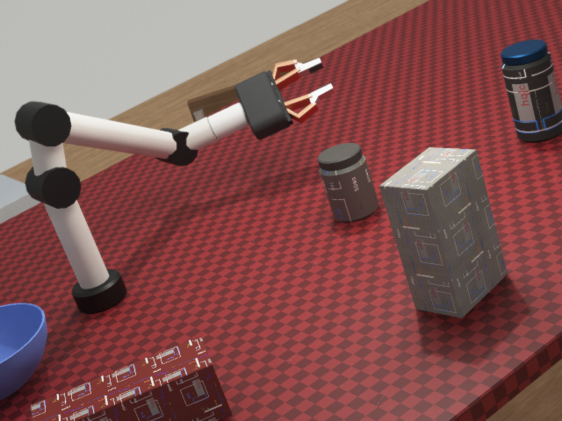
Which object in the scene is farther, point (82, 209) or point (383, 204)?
point (82, 209)

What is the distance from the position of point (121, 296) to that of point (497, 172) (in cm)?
57.0

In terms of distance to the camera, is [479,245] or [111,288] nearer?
[479,245]

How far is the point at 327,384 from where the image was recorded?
3.634 ft

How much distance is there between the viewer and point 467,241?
1138 millimetres

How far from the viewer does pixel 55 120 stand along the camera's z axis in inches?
53.46

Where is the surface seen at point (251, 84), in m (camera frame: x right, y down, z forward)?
(-0.048, -0.205, 1.645)

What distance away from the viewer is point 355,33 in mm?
6007

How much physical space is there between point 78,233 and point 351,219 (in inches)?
15.19

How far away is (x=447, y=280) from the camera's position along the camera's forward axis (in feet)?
3.700

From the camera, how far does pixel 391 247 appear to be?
135.1cm

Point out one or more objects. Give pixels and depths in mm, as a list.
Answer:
- box [444,230]: 1107 mm

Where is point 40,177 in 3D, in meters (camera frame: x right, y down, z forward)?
(-0.325, -0.045, 1.373)

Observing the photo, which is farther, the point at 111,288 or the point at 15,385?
the point at 111,288

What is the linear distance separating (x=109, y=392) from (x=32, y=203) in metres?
2.164

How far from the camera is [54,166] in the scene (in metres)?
1.377

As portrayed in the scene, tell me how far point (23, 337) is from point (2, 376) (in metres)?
0.142

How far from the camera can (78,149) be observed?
5.601 metres
